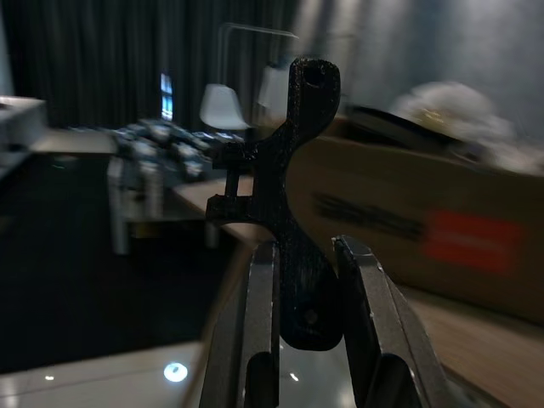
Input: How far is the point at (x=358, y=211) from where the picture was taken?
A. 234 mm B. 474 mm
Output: B
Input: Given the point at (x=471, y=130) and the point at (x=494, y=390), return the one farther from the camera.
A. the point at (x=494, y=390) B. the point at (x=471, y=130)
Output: B
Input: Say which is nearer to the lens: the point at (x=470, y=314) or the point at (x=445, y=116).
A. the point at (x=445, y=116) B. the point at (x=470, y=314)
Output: B
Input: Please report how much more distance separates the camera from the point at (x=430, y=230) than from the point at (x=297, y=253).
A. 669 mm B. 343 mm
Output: B
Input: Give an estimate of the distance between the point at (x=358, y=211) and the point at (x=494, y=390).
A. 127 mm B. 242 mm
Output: B
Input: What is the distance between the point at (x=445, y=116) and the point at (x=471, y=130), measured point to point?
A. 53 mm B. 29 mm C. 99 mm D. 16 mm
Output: A
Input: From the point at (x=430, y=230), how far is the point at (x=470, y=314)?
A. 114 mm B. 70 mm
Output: A
